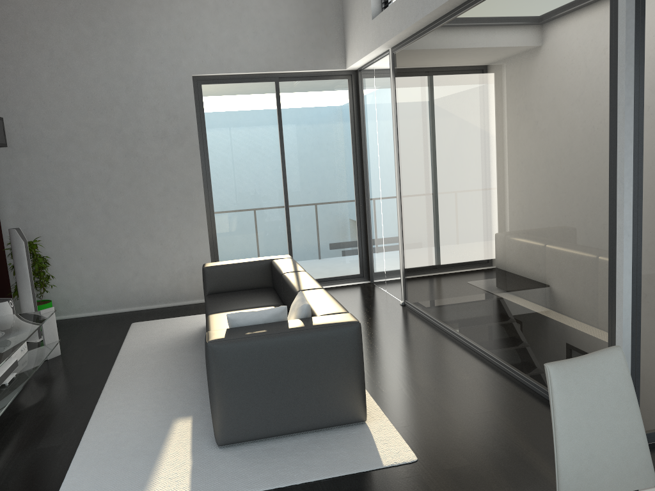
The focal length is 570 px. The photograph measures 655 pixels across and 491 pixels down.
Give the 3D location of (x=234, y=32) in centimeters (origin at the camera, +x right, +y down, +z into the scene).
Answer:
(-109, -248, 663)

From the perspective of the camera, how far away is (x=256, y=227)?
23.2 feet

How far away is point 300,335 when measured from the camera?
330 cm

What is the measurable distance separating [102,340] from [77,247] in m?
1.45

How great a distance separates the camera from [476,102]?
164 inches

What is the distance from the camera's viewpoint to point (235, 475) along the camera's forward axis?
299cm

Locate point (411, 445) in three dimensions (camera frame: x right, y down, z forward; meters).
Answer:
(0.47, 1.13, 3.20)

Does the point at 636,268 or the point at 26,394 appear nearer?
the point at 636,268

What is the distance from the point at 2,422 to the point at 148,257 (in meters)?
3.06

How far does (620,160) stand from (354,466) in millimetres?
2067

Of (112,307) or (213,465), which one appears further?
(112,307)

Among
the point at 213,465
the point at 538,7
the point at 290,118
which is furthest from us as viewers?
the point at 290,118

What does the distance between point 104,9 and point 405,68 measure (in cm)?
345

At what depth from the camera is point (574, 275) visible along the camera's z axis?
128 inches

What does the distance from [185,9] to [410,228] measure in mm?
3601

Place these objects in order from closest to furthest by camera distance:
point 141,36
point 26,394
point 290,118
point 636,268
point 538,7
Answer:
point 636,268
point 538,7
point 26,394
point 141,36
point 290,118

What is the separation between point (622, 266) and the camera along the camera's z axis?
9.40ft

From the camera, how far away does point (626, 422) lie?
1772mm

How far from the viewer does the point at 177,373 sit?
4.56m

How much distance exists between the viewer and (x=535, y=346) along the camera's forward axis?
12.3ft

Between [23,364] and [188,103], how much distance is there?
341 cm

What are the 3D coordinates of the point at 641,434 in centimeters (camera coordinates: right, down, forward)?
(100, 60, 180)

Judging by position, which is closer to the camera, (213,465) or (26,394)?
(213,465)
